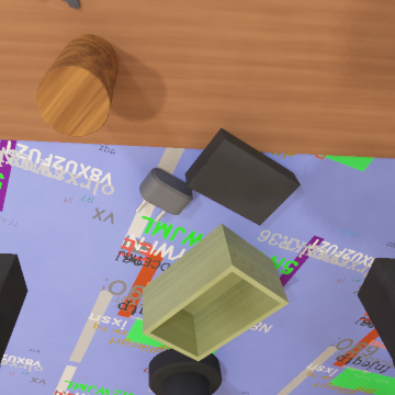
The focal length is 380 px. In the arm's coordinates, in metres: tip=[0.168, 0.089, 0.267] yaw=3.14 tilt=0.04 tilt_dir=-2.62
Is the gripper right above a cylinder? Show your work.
Cylinder: at (79, 87)
Spot straight below the gripper: (165, 71)
Gap right in the image ≈ -0.047 m
Gap up in the image ≈ 0.014 m (measured in the arm's xy plane; from this camera angle, the point appears below the landing spot)
Image right, in the arm's axes = (cos(yaw), sin(yaw)) = (cos(3.14), sin(3.14)) = (-1.000, 0.002)
Image up, in the arm's axes = (-sin(yaw), cos(yaw)) = (-0.002, -1.000)
Move = gap right × image right + gap up × image up = -0.047 × (-1.000, 0.002) + 0.014 × (-0.002, -1.000) = (0.047, -0.014) m
Target = tip + move = (0.168, 0.089) + (0.047, -0.014) = (0.215, 0.075) m
Length of the move = √(0.047² + (-0.014)²) = 0.049 m
Lined up (within 0.02 m)? 0.049 ≥ 0.02, so no
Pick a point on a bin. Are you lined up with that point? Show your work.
Bin: at (216, 304)
Spot straight below the gripper: (165, 71)
Gap right in the image ≈ 0.057 m
Gap up in the image ≈ -0.237 m
Image right, in the arm's axes = (cos(yaw), sin(yaw)) = (cos(3.14), sin(3.14)) = (-1.000, 0.002)
Image up, in the arm's axes = (-sin(yaw), cos(yaw)) = (-0.002, -1.000)
Move = gap right × image right + gap up × image up = 0.057 × (-1.000, 0.002) + (-0.237) × (-0.002, -1.000) = (-0.057, 0.237) m
Target = tip + move = (0.168, 0.089) + (-0.057, 0.237) = (0.111, 0.326) m
Length of the move = √((-0.057)² + 0.237²) = 0.244 m
Lined up (within 0.02 m)? 0.244 ≥ 0.02, so no
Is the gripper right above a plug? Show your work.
Plug: at (165, 193)
Spot straight below the gripper: (165, 71)
Gap right in the image ≈ 0.000 m
Gap up in the image ≈ -0.088 m
Image right, in the arm's axes = (cos(yaw), sin(yaw)) = (cos(3.14), sin(3.14)) = (-1.000, 0.002)
Image up, in the arm's axes = (-sin(yaw), cos(yaw)) = (-0.002, -1.000)
Move = gap right × image right + gap up × image up = 0.000 × (-1.000, 0.002) + (-0.088) × (-0.002, -1.000) = (0.000, 0.088) m
Target = tip + move = (0.168, 0.089) + (0.000, 0.088) = (0.168, 0.177) m
Length of the move = √(0.000² + 0.088²) = 0.088 m
Lined up (within 0.02 m)? 0.088 ≥ 0.02, so no
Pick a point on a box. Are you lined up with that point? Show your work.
Box: at (240, 178)
Spot straight below the gripper: (165, 71)
Gap right in the image ≈ 0.059 m
Gap up in the image ≈ -0.075 m
Image right, in the arm's axes = (cos(yaw), sin(yaw)) = (cos(3.14), sin(3.14)) = (-1.000, 0.002)
Image up, in the arm's axes = (-sin(yaw), cos(yaw)) = (-0.002, -1.000)
Move = gap right × image right + gap up × image up = 0.059 × (-1.000, 0.002) + (-0.075) × (-0.002, -1.000) = (-0.059, 0.075) m
Target = tip + move = (0.168, 0.089) + (-0.059, 0.075) = (0.109, 0.164) m
Length of the move = √((-0.059)² + 0.075²) = 0.095 m
Lined up (within 0.02 m)? 0.095 ≥ 0.02, so no
